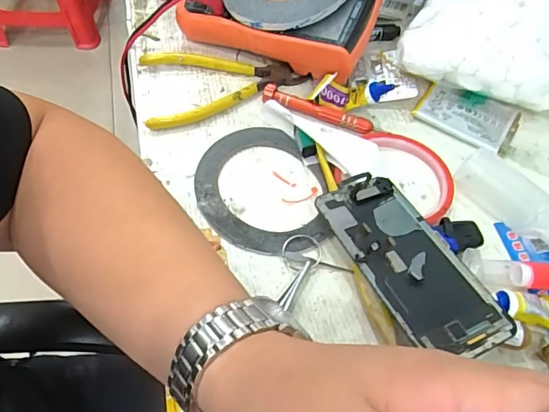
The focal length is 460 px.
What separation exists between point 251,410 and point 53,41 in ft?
6.083

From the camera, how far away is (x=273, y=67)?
421 mm

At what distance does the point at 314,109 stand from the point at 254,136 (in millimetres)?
58

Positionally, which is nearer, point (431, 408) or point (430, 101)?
point (431, 408)

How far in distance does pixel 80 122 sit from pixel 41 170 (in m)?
0.052

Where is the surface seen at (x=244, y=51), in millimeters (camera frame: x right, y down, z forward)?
(-29, -148, 435)

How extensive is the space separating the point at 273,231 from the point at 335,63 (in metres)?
0.155

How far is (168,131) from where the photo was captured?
0.387 m

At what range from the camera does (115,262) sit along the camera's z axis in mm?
235

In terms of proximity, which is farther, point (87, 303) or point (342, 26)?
point (342, 26)

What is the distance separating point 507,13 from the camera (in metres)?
0.391

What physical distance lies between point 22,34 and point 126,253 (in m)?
1.752

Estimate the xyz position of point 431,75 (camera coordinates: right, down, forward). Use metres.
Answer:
(0.140, -0.116, 0.412)

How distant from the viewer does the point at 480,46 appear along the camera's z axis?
390 mm

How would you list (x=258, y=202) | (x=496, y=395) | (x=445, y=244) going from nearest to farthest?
(x=496, y=395) → (x=445, y=244) → (x=258, y=202)

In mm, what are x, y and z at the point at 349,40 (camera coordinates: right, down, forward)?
(63, -138, 384)

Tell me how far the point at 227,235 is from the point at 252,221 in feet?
0.079

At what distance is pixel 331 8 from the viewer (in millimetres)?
381

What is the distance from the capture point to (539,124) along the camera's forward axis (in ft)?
1.357

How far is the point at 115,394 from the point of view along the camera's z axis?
1.412 ft

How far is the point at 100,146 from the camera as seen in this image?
0.985 feet

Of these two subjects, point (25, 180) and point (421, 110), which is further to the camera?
point (421, 110)

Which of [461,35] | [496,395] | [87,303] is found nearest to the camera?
[496,395]
